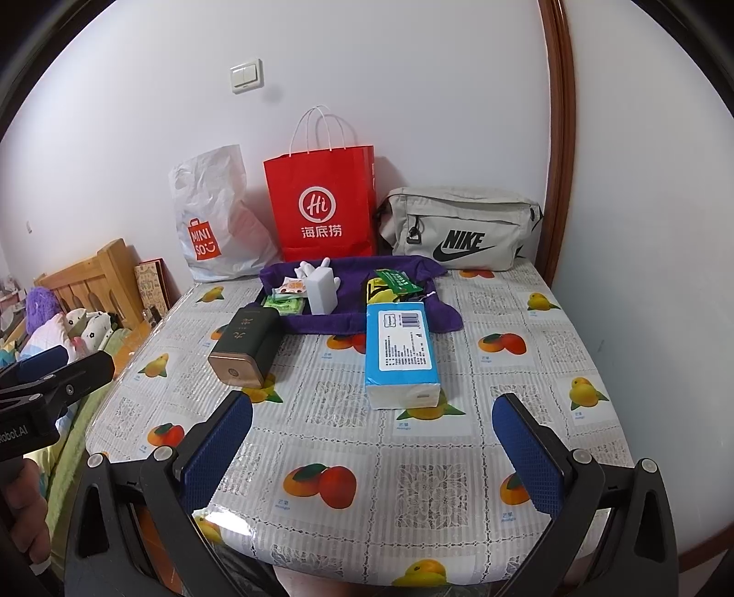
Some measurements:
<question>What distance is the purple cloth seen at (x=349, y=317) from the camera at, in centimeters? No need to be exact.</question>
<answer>About 46 cm from the camera.</answer>
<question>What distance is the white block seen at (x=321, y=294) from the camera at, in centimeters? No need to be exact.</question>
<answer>About 48 cm from the camera.</answer>
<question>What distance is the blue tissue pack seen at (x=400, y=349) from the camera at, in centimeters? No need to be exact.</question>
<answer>About 36 cm from the camera.</answer>
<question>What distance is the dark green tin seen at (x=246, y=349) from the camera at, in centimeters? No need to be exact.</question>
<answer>About 37 cm from the camera.</answer>
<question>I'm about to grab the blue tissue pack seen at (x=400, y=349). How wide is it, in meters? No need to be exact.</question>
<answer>Looks like 0.09 m.</answer>
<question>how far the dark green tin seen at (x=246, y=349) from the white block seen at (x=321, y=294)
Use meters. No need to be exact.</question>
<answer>I'd say 0.16 m.</answer>
